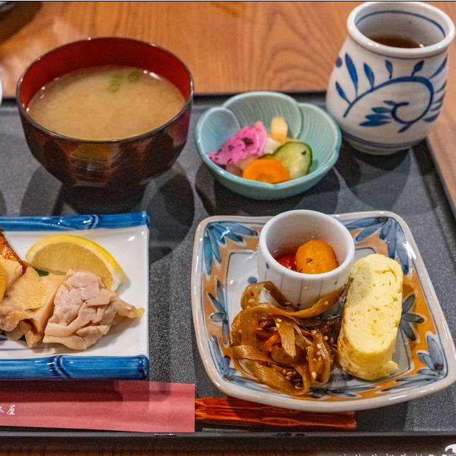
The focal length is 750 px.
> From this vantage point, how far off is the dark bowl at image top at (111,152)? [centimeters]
Approx. 46.2 cm
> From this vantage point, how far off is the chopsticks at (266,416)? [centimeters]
Approx. 42.0 cm
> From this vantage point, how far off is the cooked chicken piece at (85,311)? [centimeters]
Approx. 43.1 cm
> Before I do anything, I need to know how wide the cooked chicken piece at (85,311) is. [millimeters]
Approx. 47 mm
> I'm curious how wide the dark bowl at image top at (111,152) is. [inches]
Approx. 4.3 in
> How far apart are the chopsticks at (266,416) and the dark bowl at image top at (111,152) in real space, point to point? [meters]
Approx. 0.179 m
